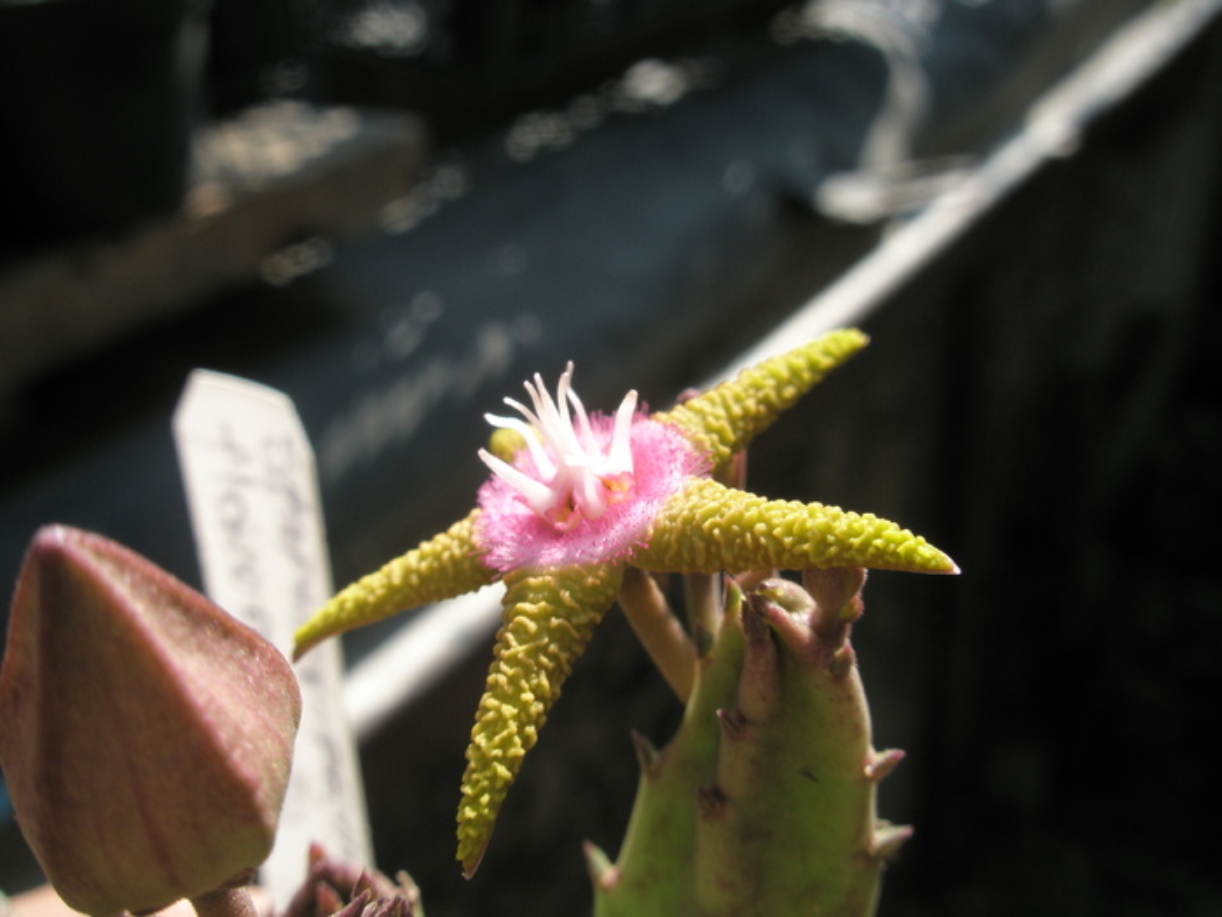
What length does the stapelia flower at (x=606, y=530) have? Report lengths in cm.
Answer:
3.9 cm.
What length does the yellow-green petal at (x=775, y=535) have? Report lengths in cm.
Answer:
1.7 cm.
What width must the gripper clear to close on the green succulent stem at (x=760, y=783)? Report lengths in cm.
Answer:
1.6 cm.
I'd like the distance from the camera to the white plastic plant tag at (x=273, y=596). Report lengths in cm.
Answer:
14.6 cm.
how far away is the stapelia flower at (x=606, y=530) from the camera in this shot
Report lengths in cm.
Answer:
12.1 cm.
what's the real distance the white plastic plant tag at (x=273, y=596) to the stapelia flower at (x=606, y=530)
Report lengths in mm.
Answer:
35 mm.
